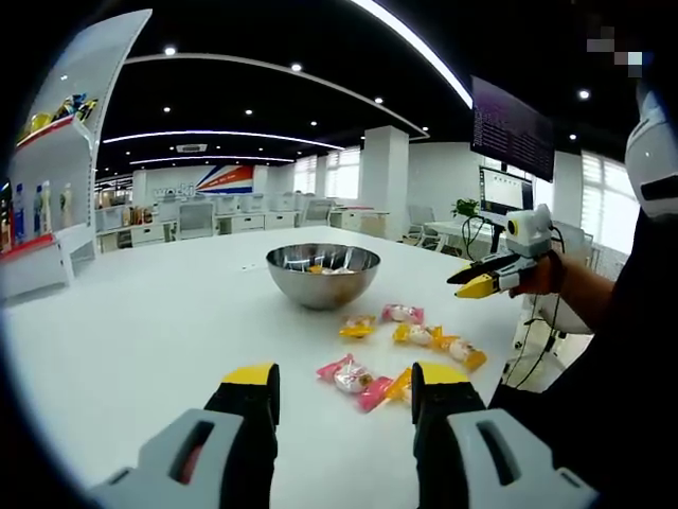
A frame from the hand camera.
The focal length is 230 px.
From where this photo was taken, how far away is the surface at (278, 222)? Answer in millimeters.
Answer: 2590 millimeters.
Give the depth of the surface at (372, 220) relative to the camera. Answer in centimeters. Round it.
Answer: 397 centimeters.
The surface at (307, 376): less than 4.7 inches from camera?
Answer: No.
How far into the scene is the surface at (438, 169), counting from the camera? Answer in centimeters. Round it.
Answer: 459 centimeters.
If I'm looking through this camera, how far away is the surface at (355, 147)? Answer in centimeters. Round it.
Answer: 555 centimeters.
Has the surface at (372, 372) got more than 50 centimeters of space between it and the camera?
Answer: No.
